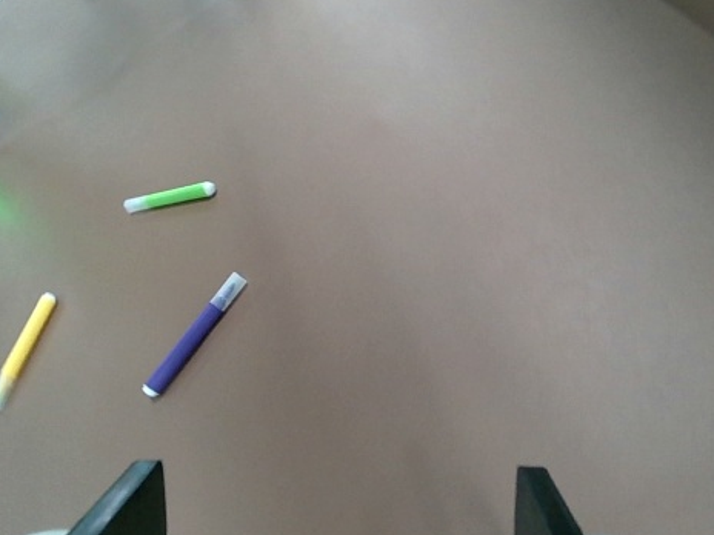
How far should I advance the hand so its fingertips are level with the marker at (x=216, y=309)? In m, please.
0.374

Relative to the gripper, how far over to the left or right is the marker at (x=216, y=309)? In m, please.
0.138 left

